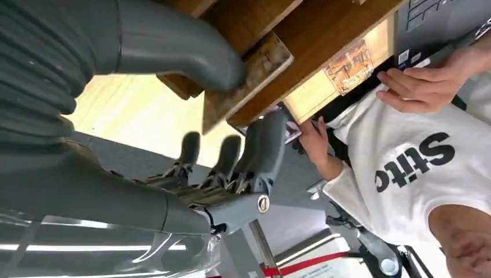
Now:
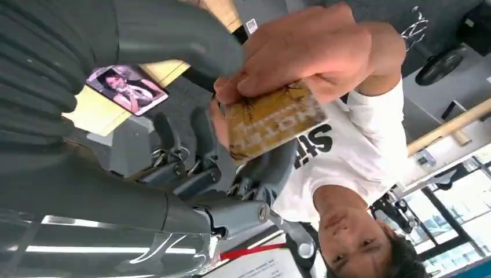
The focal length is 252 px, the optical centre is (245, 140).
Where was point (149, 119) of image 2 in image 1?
hidden
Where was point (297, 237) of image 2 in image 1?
[377, 251]
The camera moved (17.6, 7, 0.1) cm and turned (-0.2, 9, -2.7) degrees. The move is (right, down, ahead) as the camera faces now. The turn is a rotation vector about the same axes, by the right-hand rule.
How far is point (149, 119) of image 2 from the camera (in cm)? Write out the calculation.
Match in image 1: hidden, so can't triangulate
Depth by eye ≈ 152.3 cm
